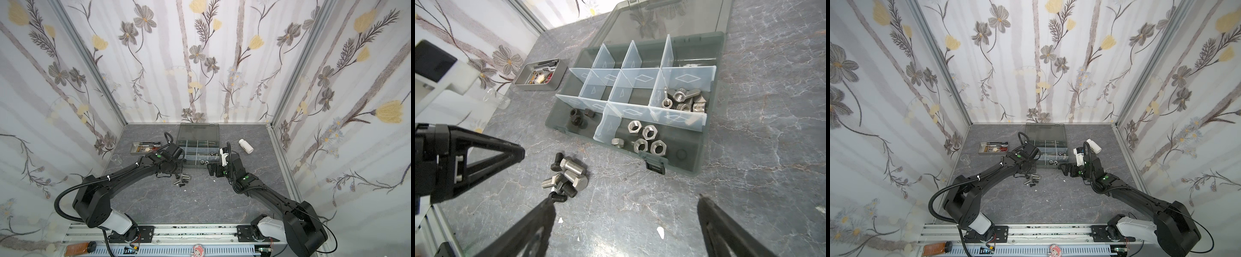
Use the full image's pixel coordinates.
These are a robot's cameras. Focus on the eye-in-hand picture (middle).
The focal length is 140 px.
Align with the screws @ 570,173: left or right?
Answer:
Going by the photo, left.
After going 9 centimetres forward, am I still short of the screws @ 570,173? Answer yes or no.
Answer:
Yes
